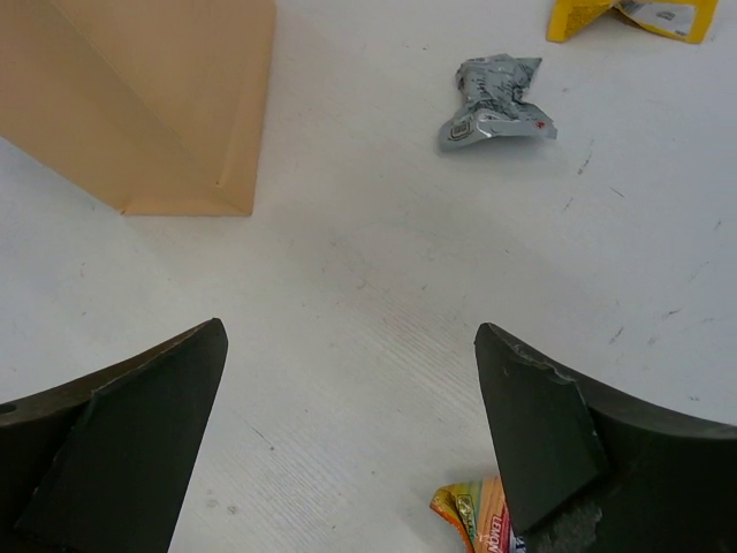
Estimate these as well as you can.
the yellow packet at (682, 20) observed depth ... 14.2 inches.
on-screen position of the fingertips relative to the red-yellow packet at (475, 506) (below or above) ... Above.
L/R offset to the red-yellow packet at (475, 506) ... Right: 2.6 inches.
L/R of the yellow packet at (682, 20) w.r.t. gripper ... Right.
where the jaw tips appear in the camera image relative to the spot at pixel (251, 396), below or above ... Above.
